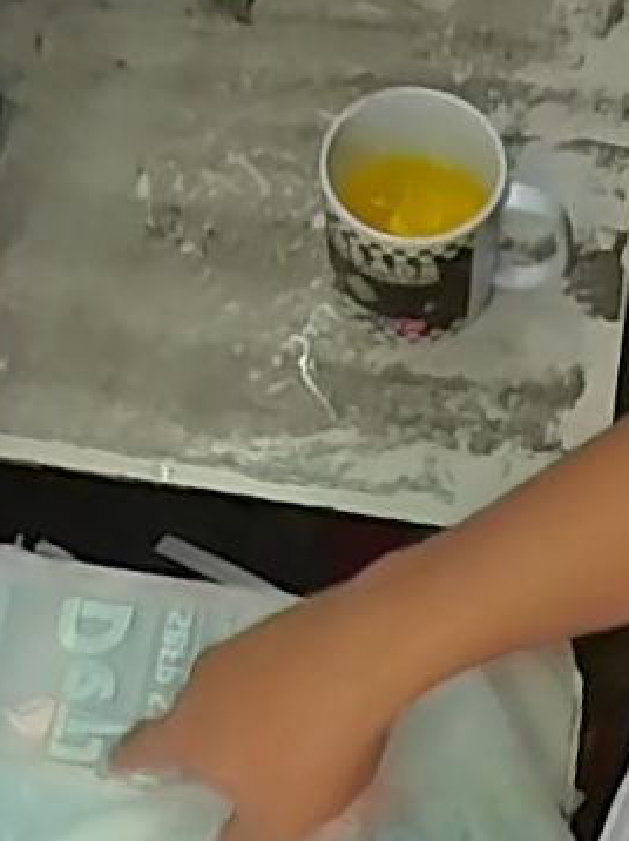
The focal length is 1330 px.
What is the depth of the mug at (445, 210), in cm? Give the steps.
Opposite edges: (322, 211), (566, 213)
True span ≈ 11.7 cm
Span in the image = √((566 − 322)² + (213 − 211)²) = 244 px
Distance = focal length × true span / span in the image = 1330 × 11.7 / 244 = 63.8 cm
